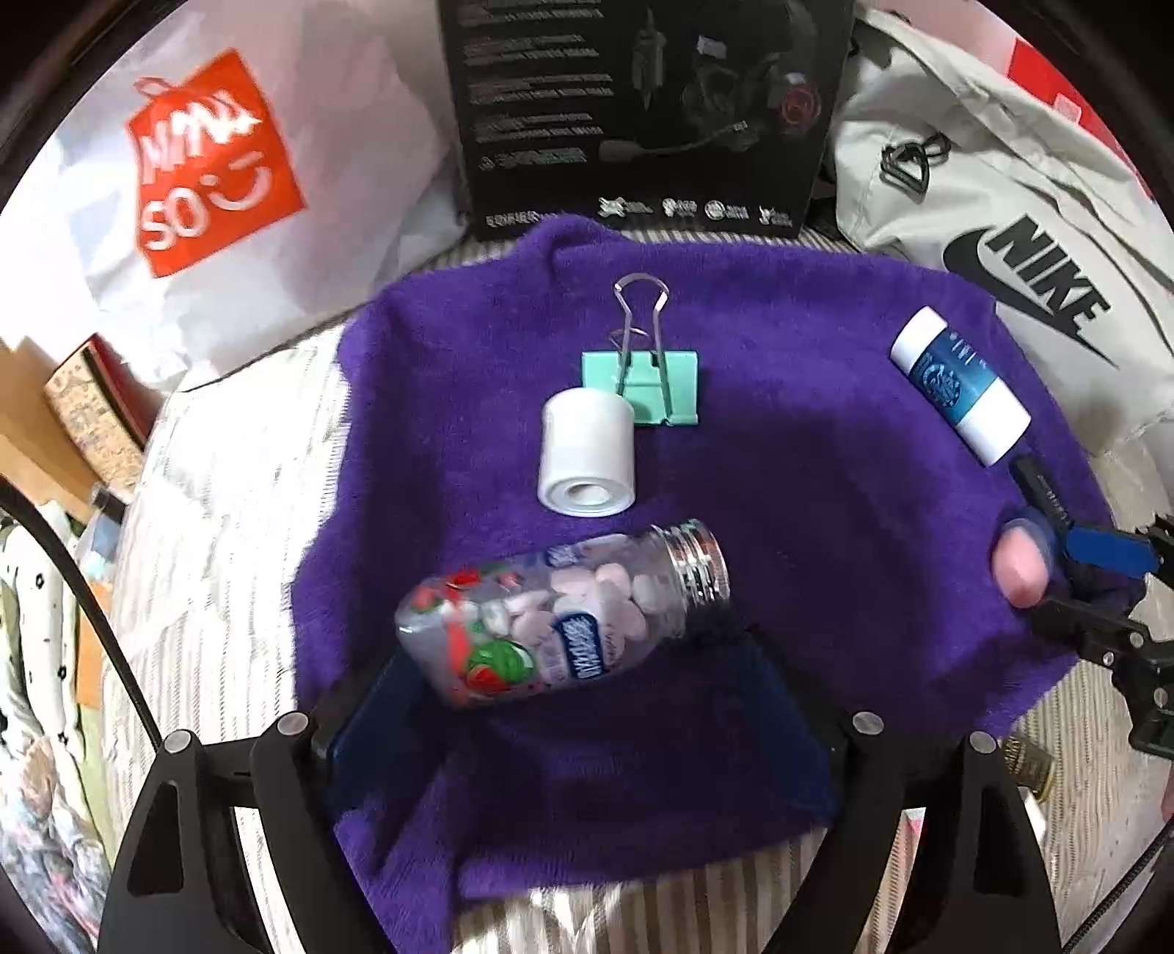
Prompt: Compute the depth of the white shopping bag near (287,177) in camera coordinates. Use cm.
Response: 11.0 centimeters

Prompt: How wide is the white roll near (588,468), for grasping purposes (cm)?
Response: 2.7 centimeters

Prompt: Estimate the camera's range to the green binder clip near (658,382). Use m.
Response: 0.155 meters

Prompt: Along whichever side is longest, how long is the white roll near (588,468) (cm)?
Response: 4.0 centimeters

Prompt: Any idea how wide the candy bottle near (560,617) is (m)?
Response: 0.036 meters

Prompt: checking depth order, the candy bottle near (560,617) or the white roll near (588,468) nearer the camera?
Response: The candy bottle

